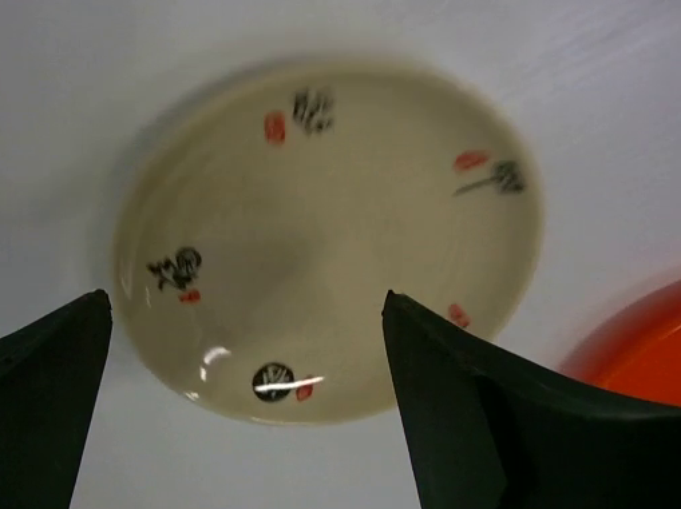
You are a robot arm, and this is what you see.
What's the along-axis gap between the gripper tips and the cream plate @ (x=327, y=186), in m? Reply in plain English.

Ignoring sideways offset, the cream plate @ (x=327, y=186) is ahead of the fingertips along the gripper's axis by 0.05 meters.

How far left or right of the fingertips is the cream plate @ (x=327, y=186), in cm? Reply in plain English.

Compared with the fingertips, the cream plate @ (x=327, y=186) sits off to the side by 3 centimeters to the right.

